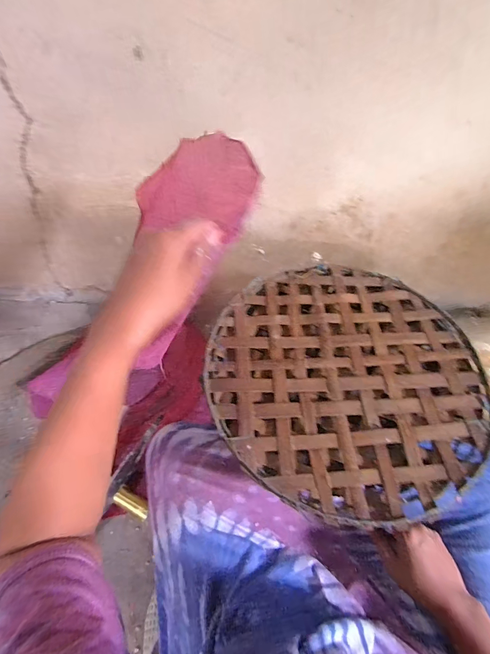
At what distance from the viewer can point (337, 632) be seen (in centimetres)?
34.9

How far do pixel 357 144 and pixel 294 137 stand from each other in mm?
112

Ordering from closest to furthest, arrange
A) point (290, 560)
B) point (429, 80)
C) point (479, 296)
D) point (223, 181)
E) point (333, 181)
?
point (223, 181)
point (290, 560)
point (429, 80)
point (333, 181)
point (479, 296)

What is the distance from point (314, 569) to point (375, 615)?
90mm

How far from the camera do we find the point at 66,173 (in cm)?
67.6

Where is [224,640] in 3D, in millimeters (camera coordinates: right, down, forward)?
(-23, 389, 404)

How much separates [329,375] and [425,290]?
52.1 cm

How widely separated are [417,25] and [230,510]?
2.435ft

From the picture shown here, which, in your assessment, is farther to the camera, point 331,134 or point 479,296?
point 479,296

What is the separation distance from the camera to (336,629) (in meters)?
0.351

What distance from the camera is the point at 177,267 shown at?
1.012ft

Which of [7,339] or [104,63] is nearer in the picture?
[104,63]

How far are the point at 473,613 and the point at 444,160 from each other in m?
0.685

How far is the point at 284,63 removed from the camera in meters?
0.512

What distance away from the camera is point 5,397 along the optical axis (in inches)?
33.63

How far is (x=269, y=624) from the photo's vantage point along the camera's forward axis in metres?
0.413

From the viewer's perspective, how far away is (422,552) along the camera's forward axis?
1.336 ft

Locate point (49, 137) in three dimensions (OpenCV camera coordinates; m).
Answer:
(-0.349, -0.341, 0.631)

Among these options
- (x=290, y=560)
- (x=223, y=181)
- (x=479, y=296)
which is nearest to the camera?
(x=223, y=181)

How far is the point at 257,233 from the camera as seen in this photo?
75.6 centimetres

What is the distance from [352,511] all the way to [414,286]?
63.1 centimetres

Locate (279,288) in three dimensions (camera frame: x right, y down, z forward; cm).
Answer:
(6.9, -7.1, 62.5)

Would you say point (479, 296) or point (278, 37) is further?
point (479, 296)
